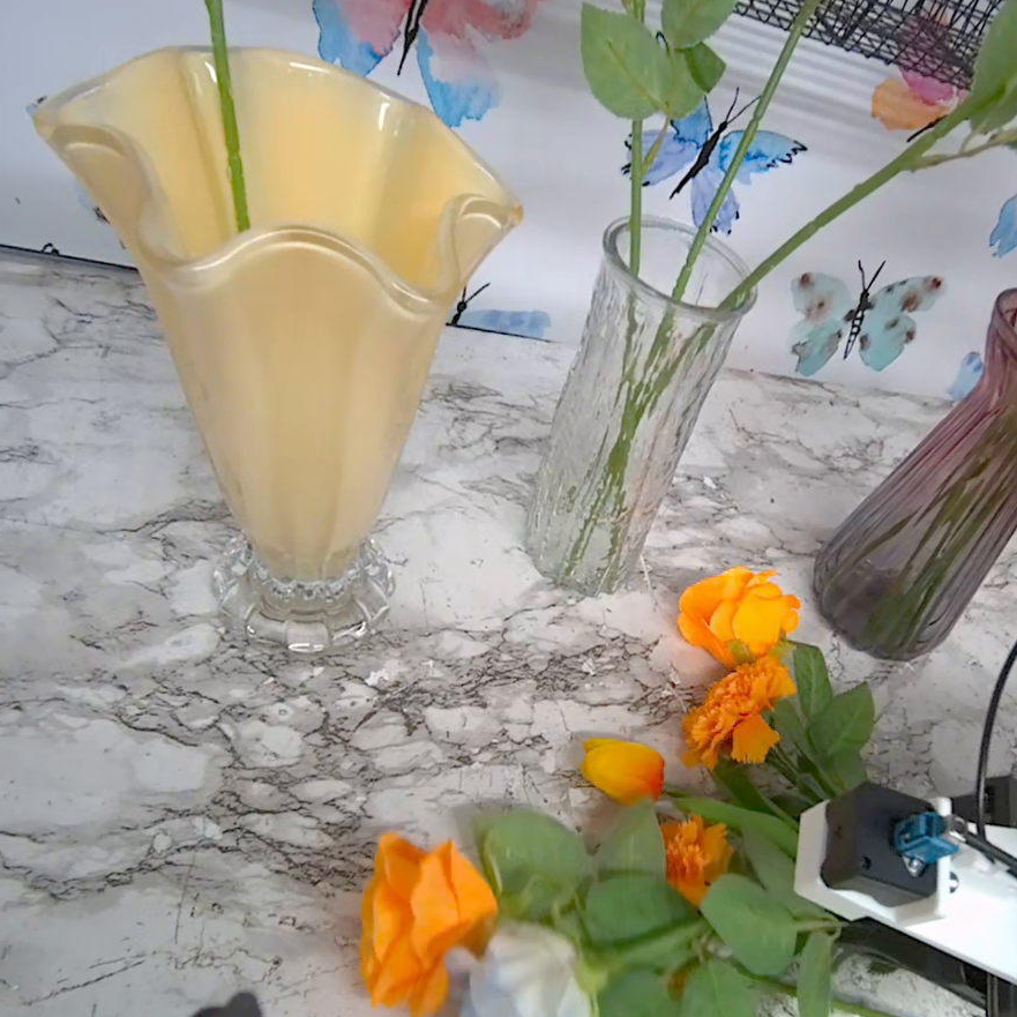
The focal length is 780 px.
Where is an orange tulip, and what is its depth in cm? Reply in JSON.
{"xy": [620, 768], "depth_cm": 38.2}
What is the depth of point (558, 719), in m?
0.427
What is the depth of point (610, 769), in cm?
38.3
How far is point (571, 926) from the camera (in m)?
0.322
